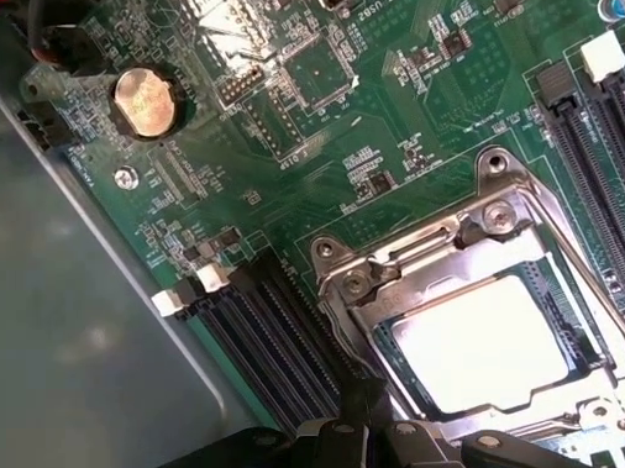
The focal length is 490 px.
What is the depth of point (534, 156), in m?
0.127
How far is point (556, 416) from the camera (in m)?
0.151
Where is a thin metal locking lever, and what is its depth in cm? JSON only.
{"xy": [619, 326], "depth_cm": 13.7}
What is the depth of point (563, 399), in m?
0.146
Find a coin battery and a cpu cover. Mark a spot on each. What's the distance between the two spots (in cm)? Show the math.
Coin battery: pixel (148, 100), depth ~ 14.2 cm
Cpu cover: pixel (421, 257), depth ~ 14.0 cm
Gap across the image ~ 9.2 cm
Depth gap = 14.2 - 14.0 = 0.2 cm
Total distance = sqrt(gap across the image**2 + depth gap**2) = sqrt(9.2**2 + 0.2**2) = 9.2 cm
